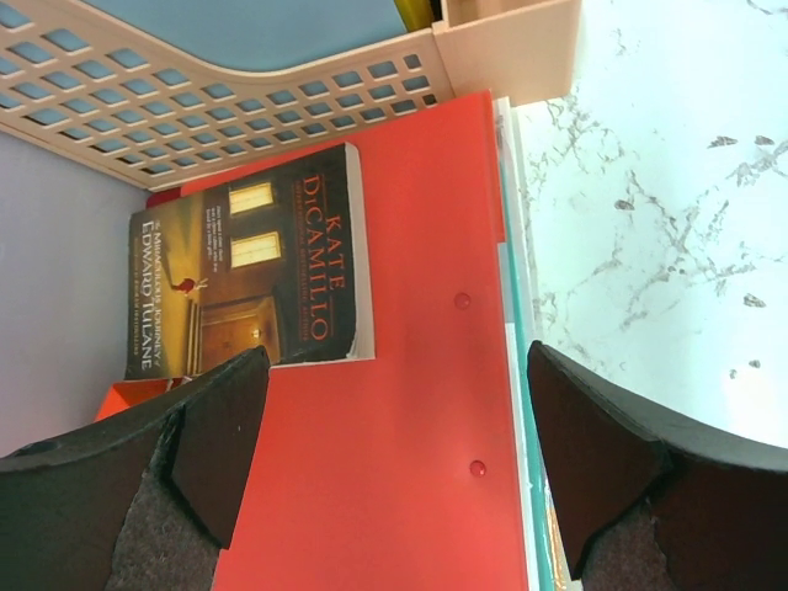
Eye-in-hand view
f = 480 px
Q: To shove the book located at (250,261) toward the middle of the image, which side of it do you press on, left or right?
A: Left
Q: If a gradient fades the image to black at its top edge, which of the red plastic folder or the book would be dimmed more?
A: The book
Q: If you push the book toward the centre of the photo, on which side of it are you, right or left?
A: Left
